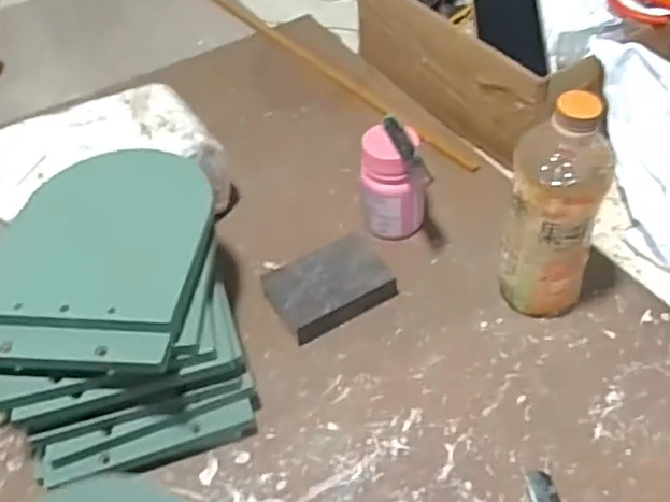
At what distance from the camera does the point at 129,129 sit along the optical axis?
0.647 m

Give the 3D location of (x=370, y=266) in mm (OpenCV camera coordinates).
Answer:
(31, 13, 609)

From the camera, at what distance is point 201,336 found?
505 mm

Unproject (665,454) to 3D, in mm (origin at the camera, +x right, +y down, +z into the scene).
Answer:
(241, 149, 506)

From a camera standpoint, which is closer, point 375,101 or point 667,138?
point 667,138

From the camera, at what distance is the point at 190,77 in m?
0.910

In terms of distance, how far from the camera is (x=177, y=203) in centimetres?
54.8

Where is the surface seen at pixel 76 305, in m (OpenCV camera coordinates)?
(-0.172, 0.036, 0.489)

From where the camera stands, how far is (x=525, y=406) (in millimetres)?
541

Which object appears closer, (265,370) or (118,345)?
(118,345)

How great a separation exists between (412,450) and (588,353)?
0.169 metres

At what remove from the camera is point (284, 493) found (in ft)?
1.680

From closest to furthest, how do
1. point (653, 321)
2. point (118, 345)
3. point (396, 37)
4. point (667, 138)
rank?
point (118, 345) < point (653, 321) < point (667, 138) < point (396, 37)

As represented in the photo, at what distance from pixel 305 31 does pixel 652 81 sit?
18.86 inches

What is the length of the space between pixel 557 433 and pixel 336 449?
0.544 feet

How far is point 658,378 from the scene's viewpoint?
546 mm

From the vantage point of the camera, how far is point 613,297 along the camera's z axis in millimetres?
608

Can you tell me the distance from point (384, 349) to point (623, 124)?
0.338 m

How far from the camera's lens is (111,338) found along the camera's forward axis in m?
0.478

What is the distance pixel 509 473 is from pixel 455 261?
21.2 cm

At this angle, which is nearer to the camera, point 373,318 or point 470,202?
point 373,318

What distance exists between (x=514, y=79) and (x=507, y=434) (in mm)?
351

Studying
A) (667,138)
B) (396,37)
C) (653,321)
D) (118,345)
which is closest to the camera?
(118,345)
